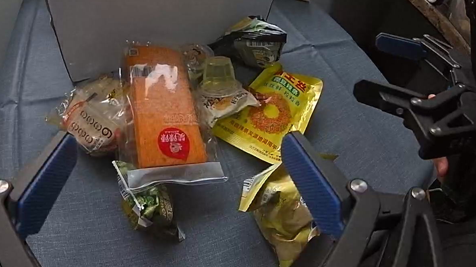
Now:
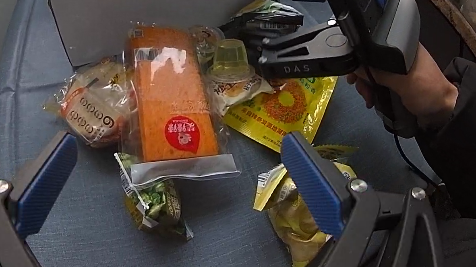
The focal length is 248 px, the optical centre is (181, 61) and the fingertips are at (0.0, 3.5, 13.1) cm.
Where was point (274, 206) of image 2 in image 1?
[259, 209]
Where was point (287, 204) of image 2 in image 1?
[270, 206]
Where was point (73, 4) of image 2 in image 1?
[74, 24]
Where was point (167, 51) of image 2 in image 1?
[160, 68]
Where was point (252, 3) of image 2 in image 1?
[240, 22]
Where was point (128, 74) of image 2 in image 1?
[124, 89]
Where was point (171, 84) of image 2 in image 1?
[163, 99]
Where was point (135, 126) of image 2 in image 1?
[131, 137]
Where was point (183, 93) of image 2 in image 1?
[174, 107]
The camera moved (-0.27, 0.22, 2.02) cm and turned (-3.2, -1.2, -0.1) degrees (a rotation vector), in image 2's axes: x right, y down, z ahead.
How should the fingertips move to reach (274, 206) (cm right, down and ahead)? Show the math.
Match in image 1: (259, 209)
Lens distortion: significant, but it mostly cancels in the depth
Corrected for the turn = (259, 209) rotated by (3.2, 1.2, 0.1) degrees = (262, 192)
Parallax in y = 192 − 206 = -14 px
Pixels from centre = 192 − 61 = 131 px
Depth = (focal length × move down − pixels from centre × move ahead) / parallax = (248 × 0.22 − 131 × 2.02) / (-14) = (54.56 − 264.62) / (-14) = -210.06 / (-14) = 15.0 cm
Right of the camera ≈ 6.9 cm
Down from the camera ≈ 10.7 cm
Offset = (right, down, depth) − fingertips = (6.9, 10.7, 15.0) − (0.0, 3.5, 13.1) = (6.9, 7.2, 1.9) cm
Between the fingers? no
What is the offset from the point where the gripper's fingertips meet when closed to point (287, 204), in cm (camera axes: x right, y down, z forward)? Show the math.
Match in image 1: (270, 206)
Lens distortion: significant, but it mostly cancels in the depth
Corrected for the turn = (270, 206) rotated by (3.2, 1.2, 0.1) degrees = (273, 189)
Parallax in y = 189 − 204 = -15 px
Pixels from centre = 189 − 61 = 128 px
Depth = (focal length × move down − pixels from centre × move ahead) / parallax = (248 × 0.22 − 128 × 2.02) / (-15) = (54.56 − 258.56) / (-15) = -204 / (-15) = 13.6 cm
Right of the camera ≈ 7.2 cm
Down from the camera ≈ 9.6 cm
Offset = (right, down, depth) − fingertips = (7.2, 9.6, 13.6) − (0.0, 3.5, 13.1) = (7.2, 6.1, 0.5) cm
Between the fingers? no
